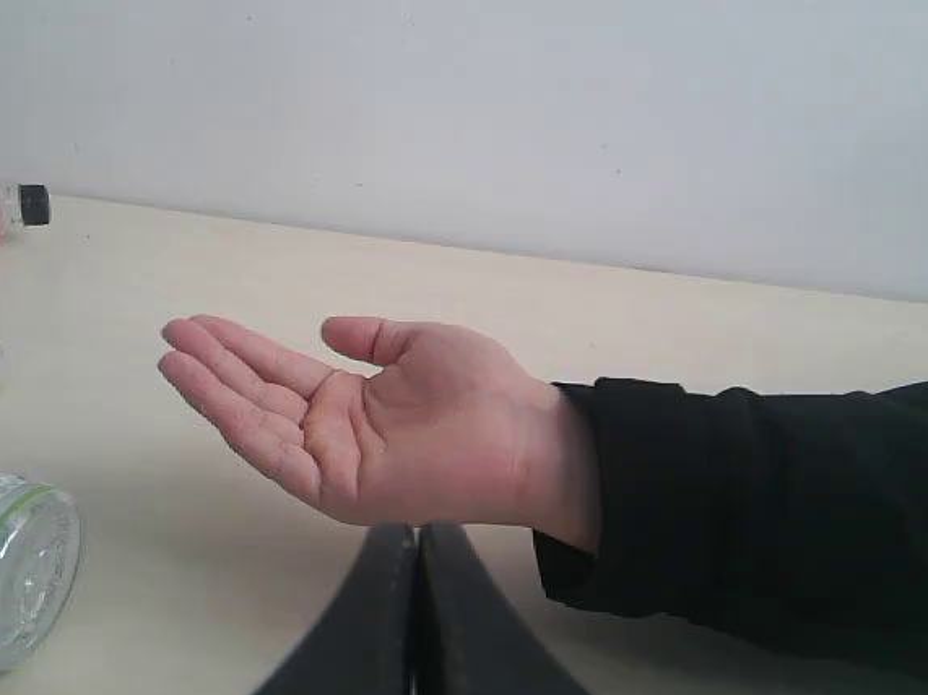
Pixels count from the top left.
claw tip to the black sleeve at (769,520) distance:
18 cm
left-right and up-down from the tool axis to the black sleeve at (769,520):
right: 11 cm, then down: 6 cm
